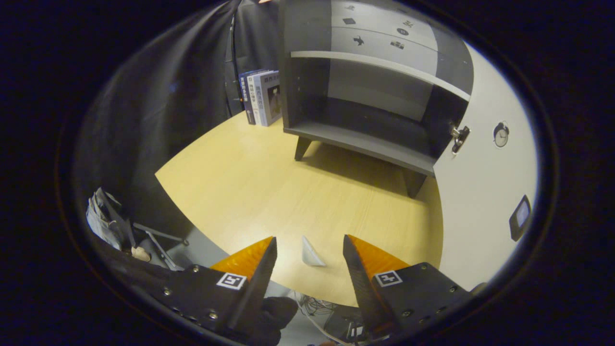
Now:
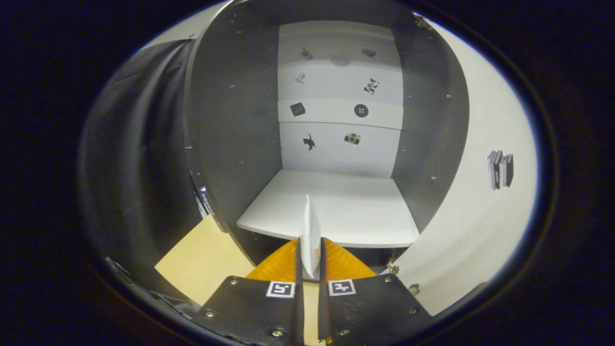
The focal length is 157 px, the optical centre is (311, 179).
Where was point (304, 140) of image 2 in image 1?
[354, 39]
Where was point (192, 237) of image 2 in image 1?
[213, 135]
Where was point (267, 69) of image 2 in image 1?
out of view
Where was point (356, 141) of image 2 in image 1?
[401, 47]
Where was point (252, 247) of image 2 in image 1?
[291, 98]
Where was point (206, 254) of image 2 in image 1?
[224, 146]
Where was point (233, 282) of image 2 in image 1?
on the gripper
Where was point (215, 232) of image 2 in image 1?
[240, 128]
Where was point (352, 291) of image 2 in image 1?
on the gripper
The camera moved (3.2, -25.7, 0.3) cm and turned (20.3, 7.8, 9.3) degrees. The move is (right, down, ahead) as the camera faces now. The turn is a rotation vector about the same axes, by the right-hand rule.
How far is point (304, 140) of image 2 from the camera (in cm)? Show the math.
In image 1: (354, 39)
Lens distortion: too large to triangulate
Estimated depth ≈ 43.6 cm
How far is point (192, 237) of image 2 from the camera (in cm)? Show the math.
In image 1: (213, 135)
Lens distortion: too large to triangulate
Estimated depth ≈ 54.0 cm
